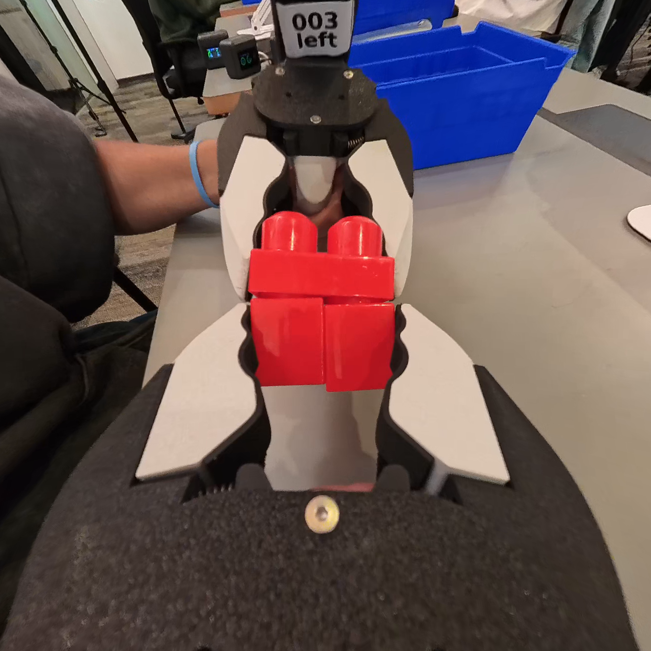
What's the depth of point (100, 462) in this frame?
6.1 centimeters

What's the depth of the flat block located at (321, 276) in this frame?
11.8 centimeters

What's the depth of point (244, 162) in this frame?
14.7 centimeters

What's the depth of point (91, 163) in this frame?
25.1 centimeters

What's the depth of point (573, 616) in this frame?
4.1 centimeters

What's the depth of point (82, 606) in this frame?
3.9 centimeters

